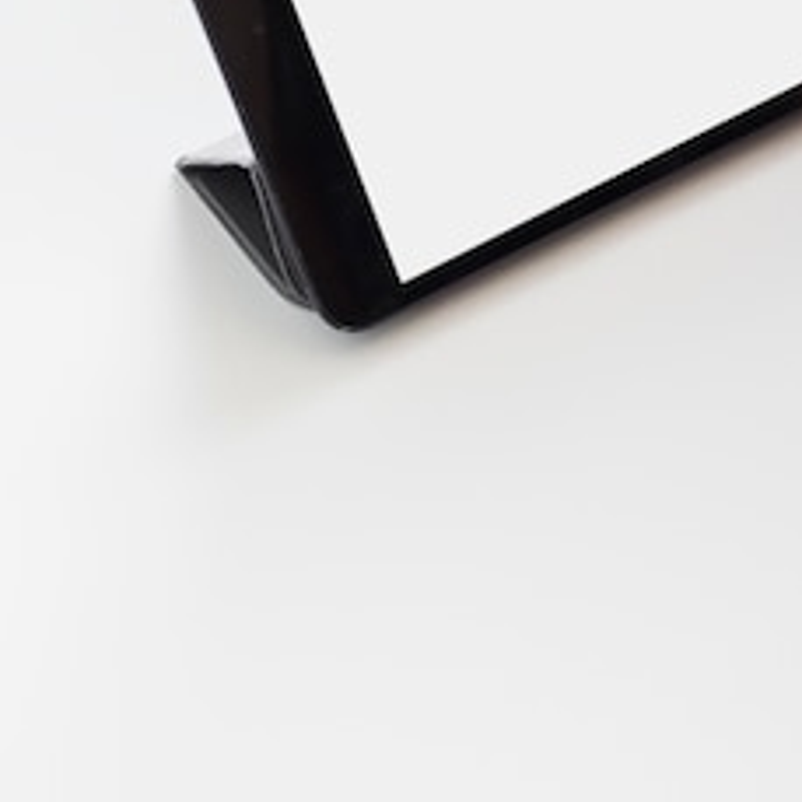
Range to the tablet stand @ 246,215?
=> Close to 94.6cm.
